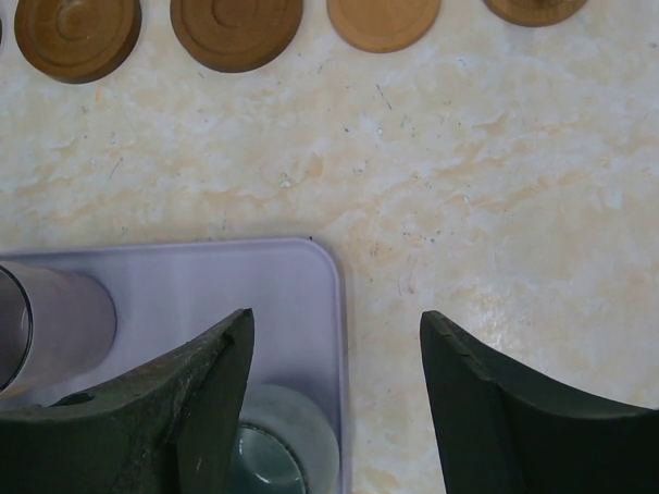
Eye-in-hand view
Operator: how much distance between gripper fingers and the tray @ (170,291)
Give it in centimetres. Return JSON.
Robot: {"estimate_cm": 22.7}
